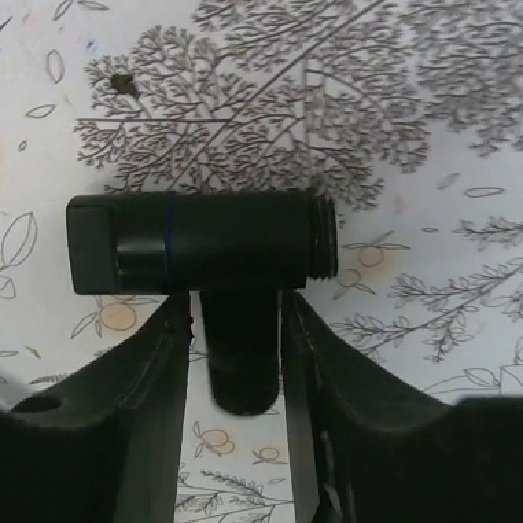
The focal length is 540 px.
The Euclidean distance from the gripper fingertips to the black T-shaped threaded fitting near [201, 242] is 3 centimeters.
